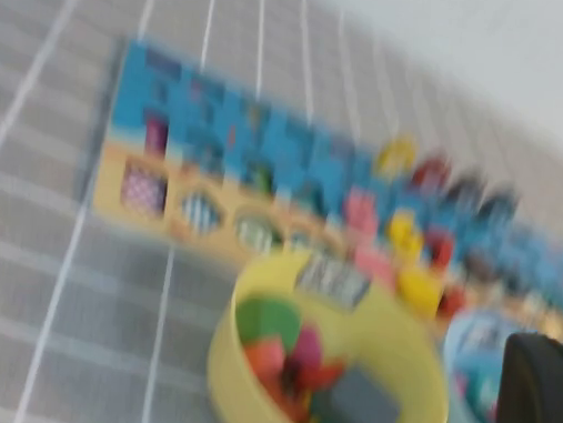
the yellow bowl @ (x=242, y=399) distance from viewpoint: 273 mm
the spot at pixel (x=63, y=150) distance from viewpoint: 364 mm
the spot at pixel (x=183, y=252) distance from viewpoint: 356 mm
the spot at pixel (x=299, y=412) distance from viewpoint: 314 mm
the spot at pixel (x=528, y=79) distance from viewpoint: 844 mm
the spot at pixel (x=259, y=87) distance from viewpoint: 535 mm
